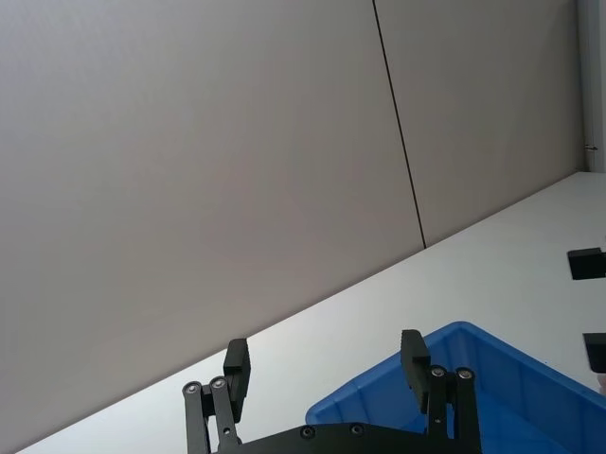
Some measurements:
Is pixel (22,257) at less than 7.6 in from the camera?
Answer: no
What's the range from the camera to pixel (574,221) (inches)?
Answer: 24 in
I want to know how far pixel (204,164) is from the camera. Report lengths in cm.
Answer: 50 cm
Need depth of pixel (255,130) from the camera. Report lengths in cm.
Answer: 53 cm
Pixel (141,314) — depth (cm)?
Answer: 50 cm
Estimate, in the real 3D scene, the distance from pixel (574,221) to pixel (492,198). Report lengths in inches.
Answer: 6 in
